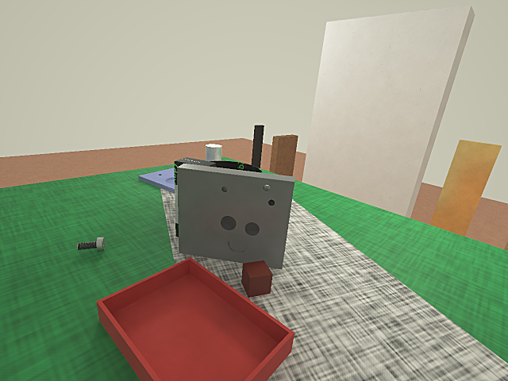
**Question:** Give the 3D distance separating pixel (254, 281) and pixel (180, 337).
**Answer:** approx. 4 inches

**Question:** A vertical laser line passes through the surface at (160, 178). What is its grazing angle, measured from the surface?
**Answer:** approx. 89°

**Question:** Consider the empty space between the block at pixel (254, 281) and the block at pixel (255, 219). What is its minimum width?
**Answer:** approx. 1 inch

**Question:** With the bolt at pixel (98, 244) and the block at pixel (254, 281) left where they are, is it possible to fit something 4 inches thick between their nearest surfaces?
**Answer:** yes

